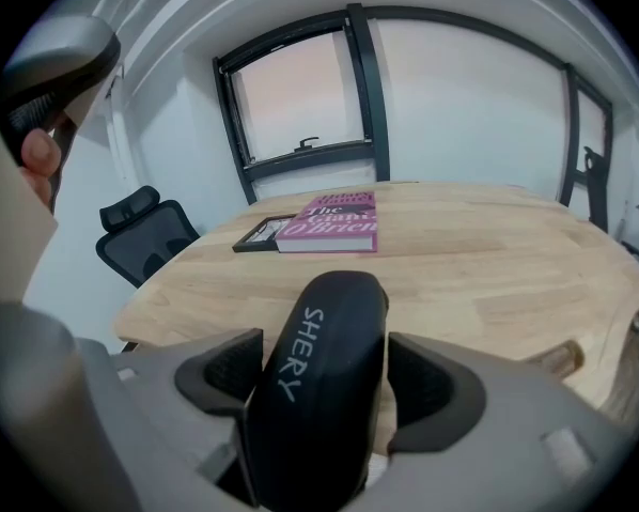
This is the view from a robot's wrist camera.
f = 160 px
(1) Is point (440, 296) set back farther from the camera than point (235, 132)? Answer yes or no.
Solution: no
(2) Find the distance between point (440, 296) and point (260, 108).
Solution: approx. 128.7 cm
(3) Give me the depth of point (260, 108).
Solution: approx. 78.6 cm
(4) Point (354, 344) and point (226, 149): which is further from the camera?
Solution: point (226, 149)
(5) depth from camera for point (287, 184)
Solution: approx. 104.5 cm
